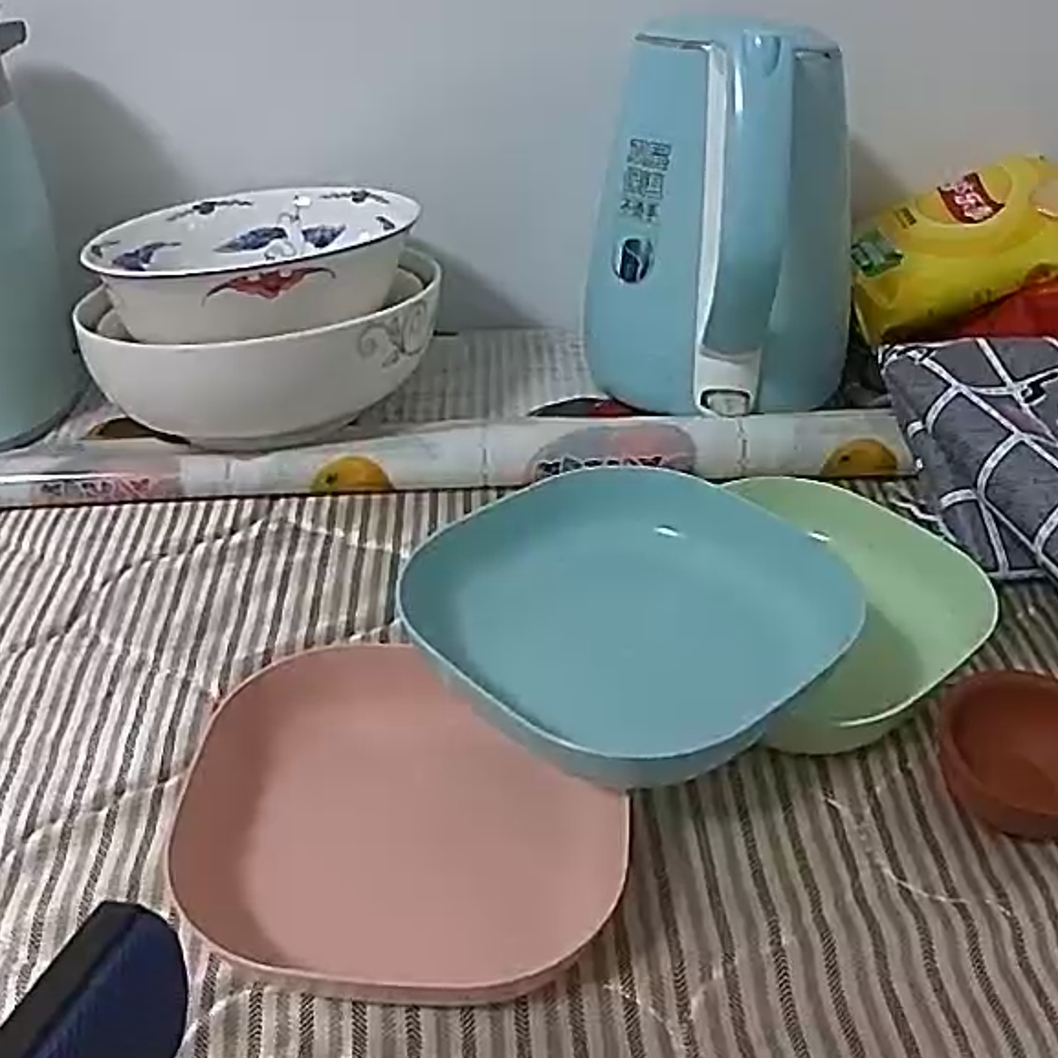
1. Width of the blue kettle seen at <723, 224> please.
Just about 12.9 cm.
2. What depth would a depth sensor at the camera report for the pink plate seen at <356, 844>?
That's 35.9 cm.
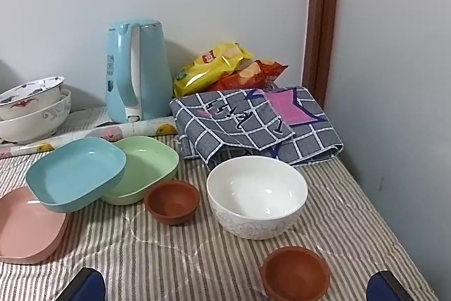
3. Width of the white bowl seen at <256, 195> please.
Just about 12.0 cm.
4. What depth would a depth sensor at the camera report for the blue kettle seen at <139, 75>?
That's 54.0 cm.
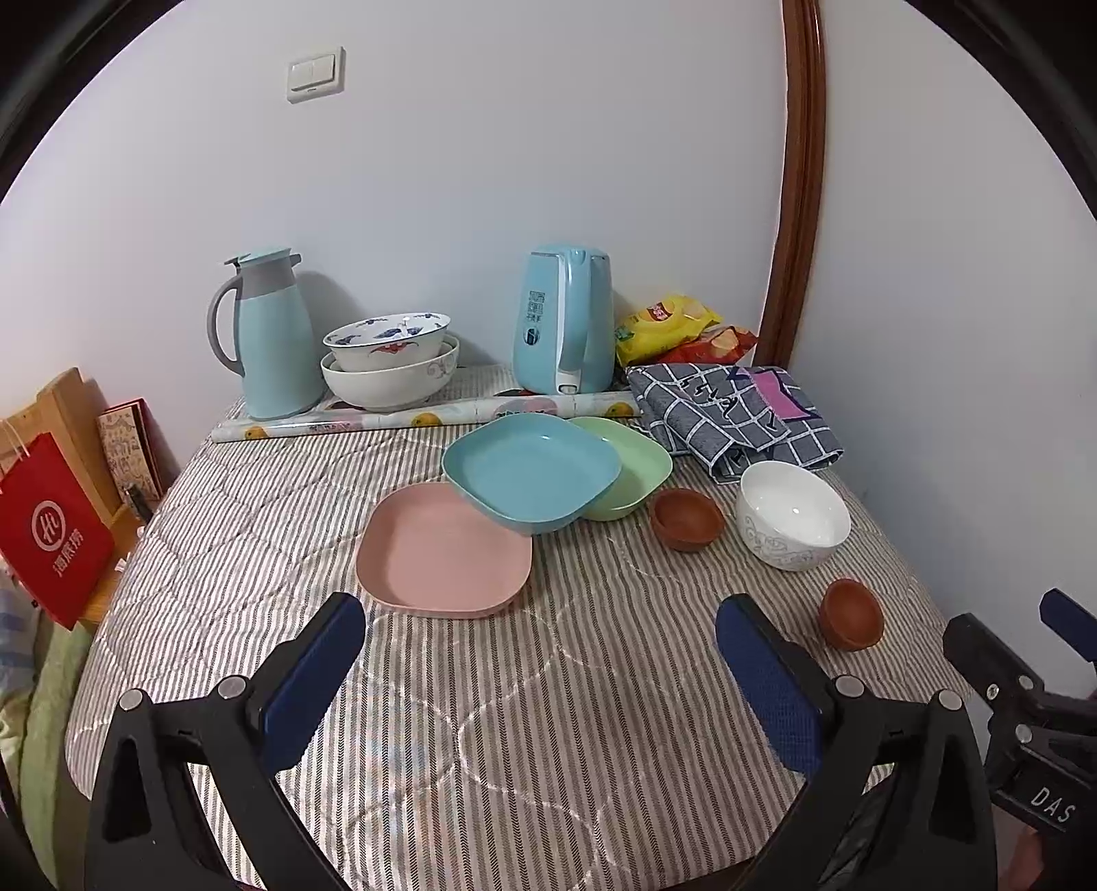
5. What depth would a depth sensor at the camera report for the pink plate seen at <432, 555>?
That's 35.6 cm.
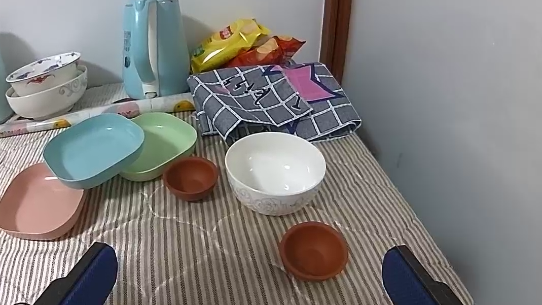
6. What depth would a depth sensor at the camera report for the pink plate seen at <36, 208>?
That's 37.0 cm.
